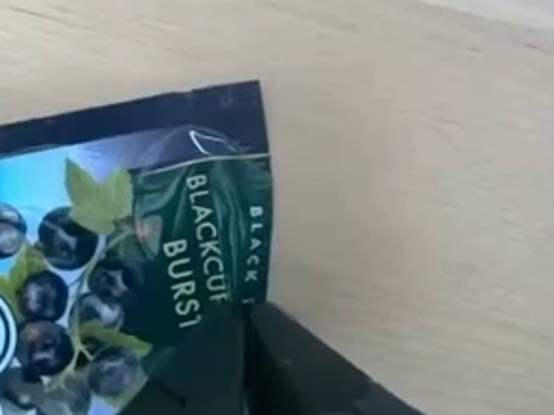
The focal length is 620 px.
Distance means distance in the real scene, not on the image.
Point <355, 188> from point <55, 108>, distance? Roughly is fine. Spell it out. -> Five centimetres
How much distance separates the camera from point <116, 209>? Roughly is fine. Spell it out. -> Nine centimetres
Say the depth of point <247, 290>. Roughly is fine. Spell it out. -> Ten centimetres
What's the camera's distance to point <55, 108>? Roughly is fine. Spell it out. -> Nine centimetres
